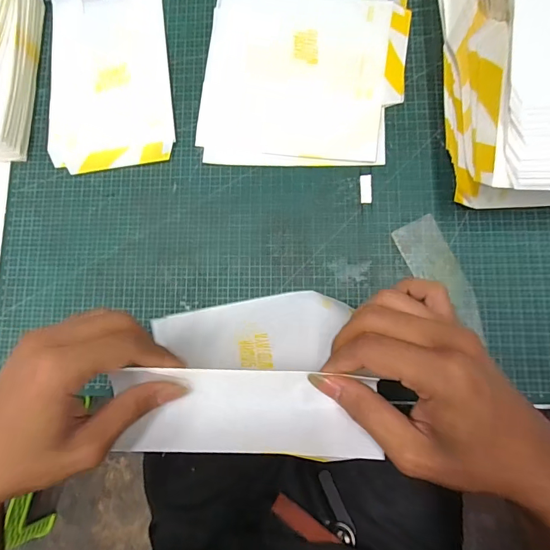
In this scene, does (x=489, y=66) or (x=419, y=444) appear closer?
(x=419, y=444)

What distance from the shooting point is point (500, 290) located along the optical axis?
36.5 centimetres

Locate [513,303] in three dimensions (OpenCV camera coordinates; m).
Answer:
(0.209, 0.025, 0.363)

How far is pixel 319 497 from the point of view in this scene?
0.443 m

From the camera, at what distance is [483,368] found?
0.681 feet

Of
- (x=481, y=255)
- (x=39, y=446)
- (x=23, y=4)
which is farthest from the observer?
(x=23, y=4)

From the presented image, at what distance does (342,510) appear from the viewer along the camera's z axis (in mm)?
435

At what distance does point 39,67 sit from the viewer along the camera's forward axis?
419mm

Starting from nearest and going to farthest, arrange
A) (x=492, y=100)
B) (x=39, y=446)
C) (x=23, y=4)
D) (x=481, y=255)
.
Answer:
(x=39, y=446) < (x=492, y=100) < (x=481, y=255) < (x=23, y=4)

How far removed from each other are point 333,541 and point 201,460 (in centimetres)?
15.8

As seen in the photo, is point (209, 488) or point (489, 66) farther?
point (209, 488)

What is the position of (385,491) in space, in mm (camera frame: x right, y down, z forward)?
(112, 222, 417)

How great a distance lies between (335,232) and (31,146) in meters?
0.322

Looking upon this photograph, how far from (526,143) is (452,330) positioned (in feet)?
0.536

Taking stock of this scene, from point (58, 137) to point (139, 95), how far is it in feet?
0.304

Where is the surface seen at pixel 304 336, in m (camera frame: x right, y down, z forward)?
(0.022, 0.047, 0.310)

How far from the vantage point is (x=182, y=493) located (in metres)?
0.446

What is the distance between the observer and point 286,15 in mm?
418

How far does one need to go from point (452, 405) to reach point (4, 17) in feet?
1.702

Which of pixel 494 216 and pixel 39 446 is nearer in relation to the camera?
pixel 39 446

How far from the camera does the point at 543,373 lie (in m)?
0.353

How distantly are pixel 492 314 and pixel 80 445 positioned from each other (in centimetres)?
33.6

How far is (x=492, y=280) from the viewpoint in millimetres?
366
